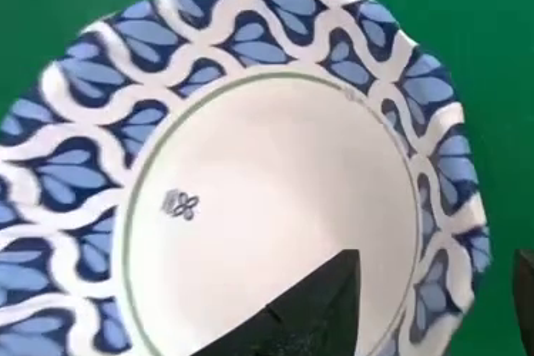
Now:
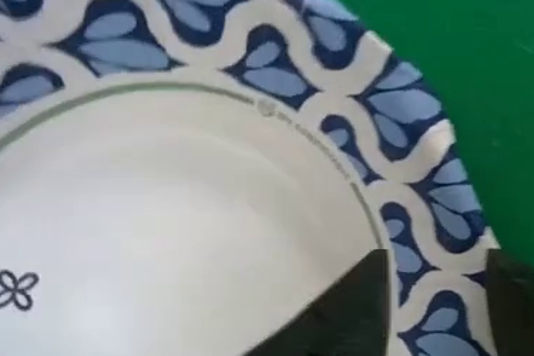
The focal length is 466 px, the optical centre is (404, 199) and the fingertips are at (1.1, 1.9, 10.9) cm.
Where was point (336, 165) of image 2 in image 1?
[394, 143]
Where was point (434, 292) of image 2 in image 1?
[436, 250]
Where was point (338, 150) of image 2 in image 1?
[393, 129]
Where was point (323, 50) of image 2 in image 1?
[373, 46]
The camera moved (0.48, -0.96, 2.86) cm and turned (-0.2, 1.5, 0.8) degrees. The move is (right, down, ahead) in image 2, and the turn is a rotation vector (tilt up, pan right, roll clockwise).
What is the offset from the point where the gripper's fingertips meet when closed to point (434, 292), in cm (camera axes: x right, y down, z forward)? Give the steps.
In image 1: (436, 250)
Lens distortion: small
With the camera's turn undone = (436, 250) rotated by (0.2, -1.5, -0.8) degrees = (424, 248)
Shift in y = 248 - 292 = -44 px
Pixels from centre = 248 - 199 = 49 px
Depth = (focal length * move down - pixels from centre * move ahead) / shift = (466 * (-0.96) - 49 * 2.86) / (-44) = (-447.36 - 140.14) / (-44) = -587.5 / (-44) = 13.4 cm
Right of the camera = (x - centre x) * depth / focal length = (434 - 404) * 13.4 / 466 = 0.9 cm
Down from the camera = (y - centre y) * depth / focal length = (292 - 199) * 13.4 / 466 = 2.7 cm
From the fingertips = (right, down, depth) - fingertips = (0.9, 2.7, 13.4) - (1.1, 1.9, 10.9) = (-0.2, 0.8, 2.5) cm
Between the fingers? no
